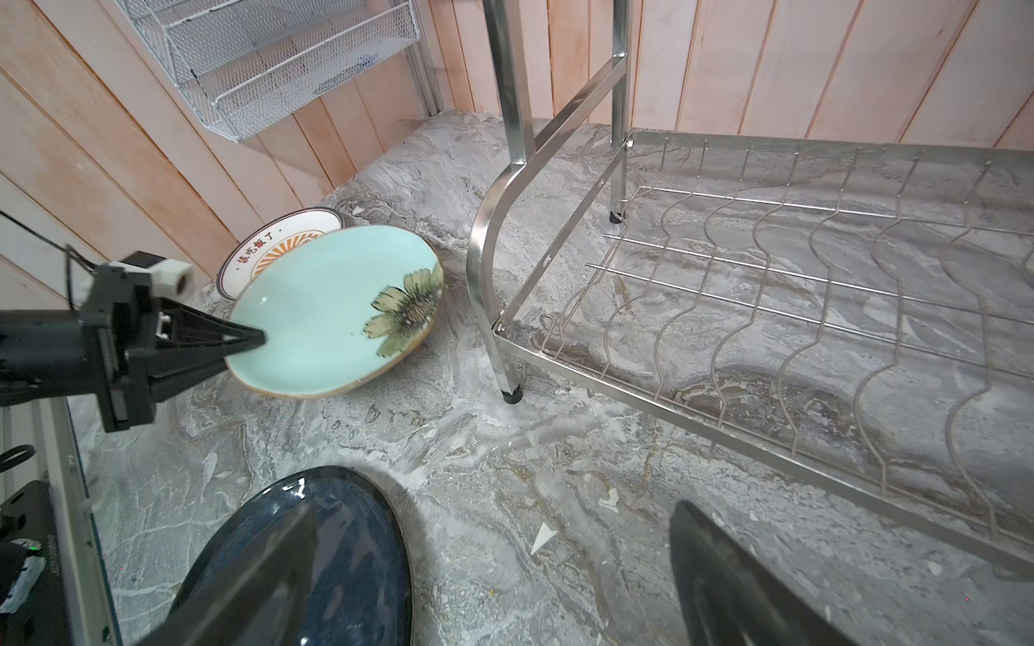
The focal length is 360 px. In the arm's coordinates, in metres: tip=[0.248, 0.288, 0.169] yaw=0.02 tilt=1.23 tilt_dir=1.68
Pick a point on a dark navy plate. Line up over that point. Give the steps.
Dark navy plate: at (361, 573)
Spot straight below the gripper: (553, 606)
Gap right in the image ≈ -0.117 m
Gap up in the image ≈ 0.018 m
Image right, in the arm's axes = (cos(yaw), sin(yaw)) = (cos(0.02), sin(0.02)) = (1.000, 0.020)
Image up, in the arm's axes = (-sin(yaw), cos(yaw)) = (-0.020, 1.000)
Move = gap right × image right + gap up × image up = -0.117 × (1.000, 0.020) + 0.018 × (-0.020, 1.000) = (-0.117, 0.016) m
Goal = tip + move = (0.248, 0.288) + (-0.117, 0.016) = (0.131, 0.304) m
Length of the move = √((-0.117)² + 0.016²) = 0.118 m
Lined up before moving (within 0.02 m)? 0.118 ≥ 0.02, so no
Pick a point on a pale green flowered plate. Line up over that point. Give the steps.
Pale green flowered plate: at (329, 318)
Spot straight below the gripper: (553, 606)
Gap right in the image ≈ -0.190 m
Gap up in the image ≈ 0.217 m
Image right, in the arm's axes = (cos(yaw), sin(yaw)) = (cos(0.02), sin(0.02)) = (1.000, 0.020)
Image up, in the arm's axes = (-sin(yaw), cos(yaw)) = (-0.020, 1.000)
Move = gap right × image right + gap up × image up = -0.190 × (1.000, 0.020) + 0.217 × (-0.020, 1.000) = (-0.194, 0.213) m
Goal = tip + move = (0.248, 0.288) + (-0.194, 0.213) = (0.054, 0.501) m
Length of the move = √((-0.194)² + 0.213²) = 0.288 m
Lined up before moving (within 0.02 m)? 0.288 ≥ 0.02, so no
